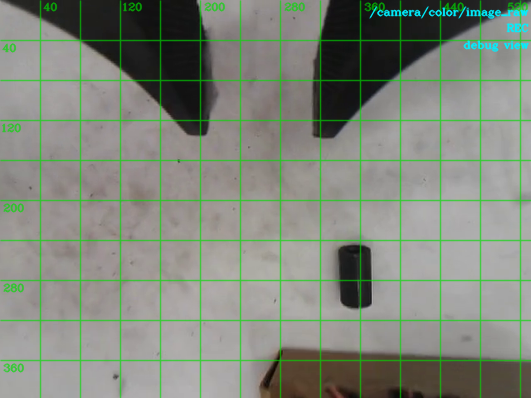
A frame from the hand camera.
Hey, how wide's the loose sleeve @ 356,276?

0.017 metres

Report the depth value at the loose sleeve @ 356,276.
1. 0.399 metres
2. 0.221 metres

2.

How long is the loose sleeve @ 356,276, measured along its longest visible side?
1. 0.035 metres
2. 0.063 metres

1.

